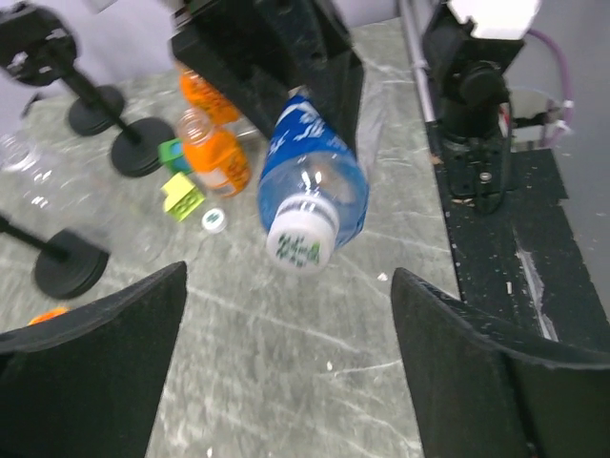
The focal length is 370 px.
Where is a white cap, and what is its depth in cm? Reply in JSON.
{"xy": [303, 231], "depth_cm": 15.7}
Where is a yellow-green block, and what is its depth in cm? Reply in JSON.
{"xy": [185, 197], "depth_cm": 48.3}
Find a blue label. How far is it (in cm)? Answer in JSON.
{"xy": [301, 133], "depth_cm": 18.3}
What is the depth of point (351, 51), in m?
0.228
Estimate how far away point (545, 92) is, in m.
0.449
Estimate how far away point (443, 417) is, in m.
0.093
